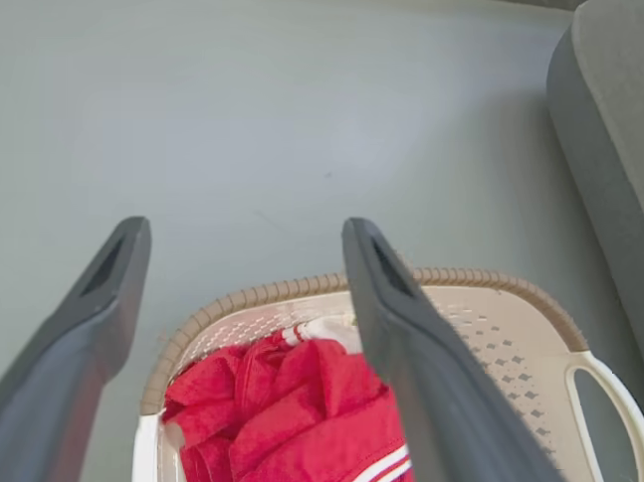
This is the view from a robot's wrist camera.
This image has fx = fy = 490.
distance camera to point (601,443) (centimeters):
47.6
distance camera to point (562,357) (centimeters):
33.8
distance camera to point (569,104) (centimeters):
48.7
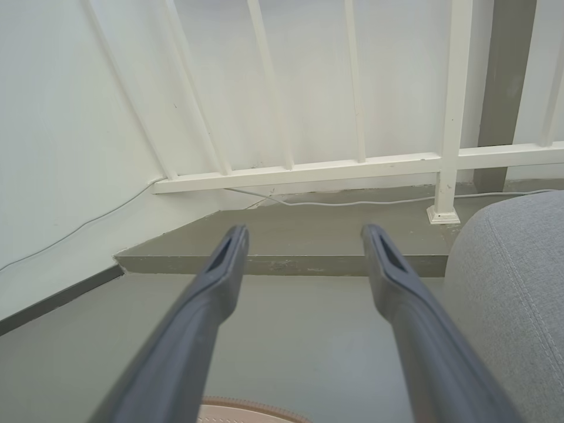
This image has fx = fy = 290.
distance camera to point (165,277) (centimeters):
88.3
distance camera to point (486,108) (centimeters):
72.7
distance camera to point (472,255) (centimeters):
34.7
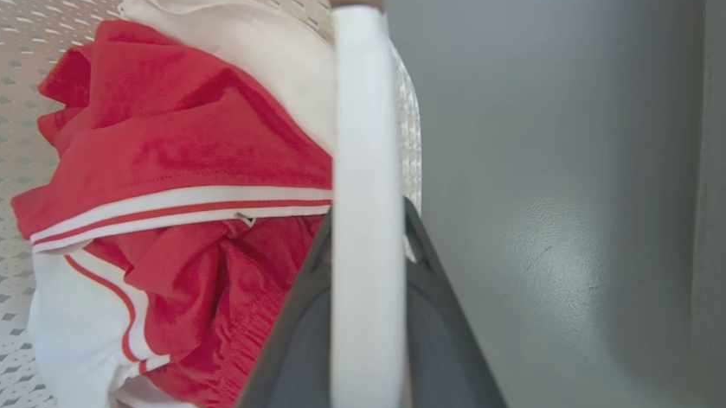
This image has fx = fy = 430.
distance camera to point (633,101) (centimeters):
32.3
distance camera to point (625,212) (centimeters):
33.4
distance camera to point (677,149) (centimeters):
32.4
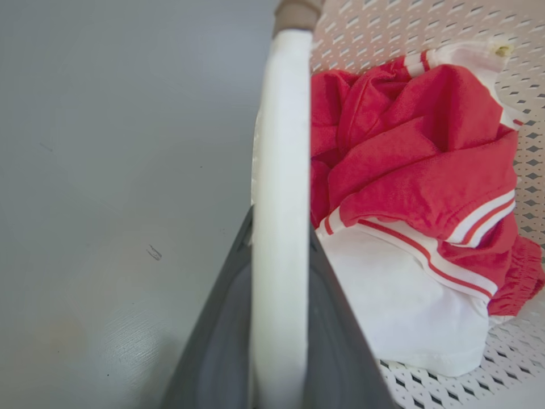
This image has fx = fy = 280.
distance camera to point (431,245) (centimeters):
15.9
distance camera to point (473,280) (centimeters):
16.5
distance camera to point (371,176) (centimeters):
16.7
